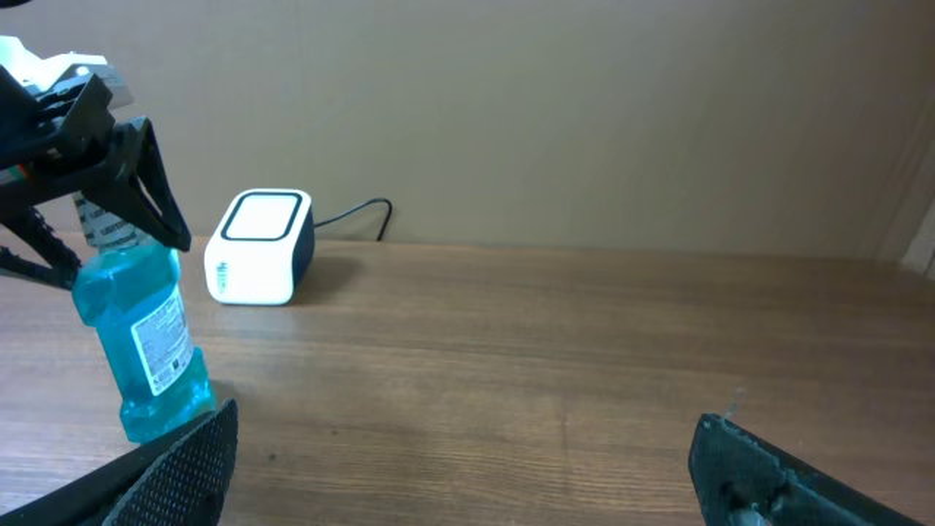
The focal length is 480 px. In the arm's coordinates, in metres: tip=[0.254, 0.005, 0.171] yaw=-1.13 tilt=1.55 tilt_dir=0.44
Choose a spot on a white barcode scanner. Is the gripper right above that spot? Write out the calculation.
White barcode scanner: pixel (263, 244)
Going straight down, the gripper lands: below the image
Offset right in the image ≈ -0.198 m
Offset up in the image ≈ 0.363 m
Image right, in the arm's axes = (cos(yaw), sin(yaw)) = (cos(-1.13), sin(-1.13)) = (0.427, -0.904)
Image up, in the arm's axes = (-sin(yaw), cos(yaw)) = (0.904, 0.427)
Move = offset right * image right + offset up * image up = -0.198 * (0.427, -0.904) + 0.363 * (0.904, 0.427) = (0.244, 0.334) m
Target = tip + move = (0.254, 0.005) + (0.244, 0.334) = (0.498, 0.339) m
Length of the move = sqrt(0.244^2 + 0.334^2) = 0.414 m
Lined up (within 0.02 m)? 0.414 >= 0.02, so no
